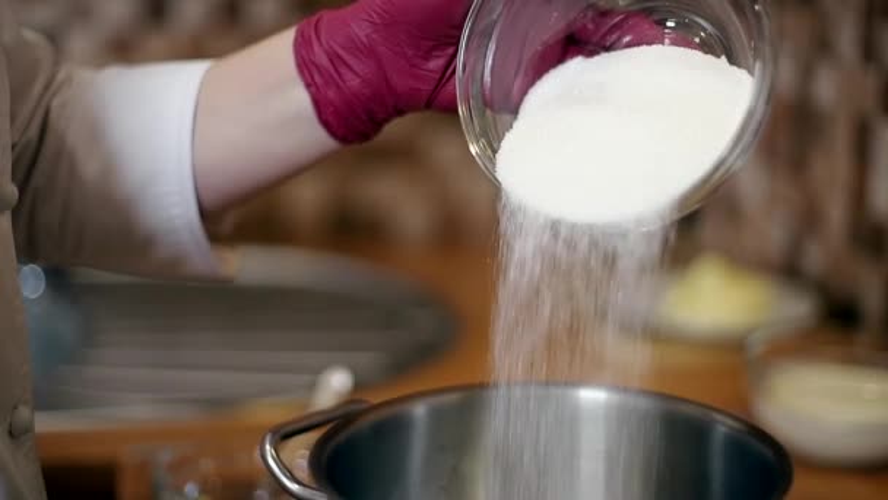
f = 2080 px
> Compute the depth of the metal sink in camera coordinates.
~1.94 metres
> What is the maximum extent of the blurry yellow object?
~0.10 metres
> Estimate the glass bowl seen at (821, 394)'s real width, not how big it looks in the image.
~0.14 metres
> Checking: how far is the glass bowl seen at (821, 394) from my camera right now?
~1.58 metres
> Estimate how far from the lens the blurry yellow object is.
~1.80 metres
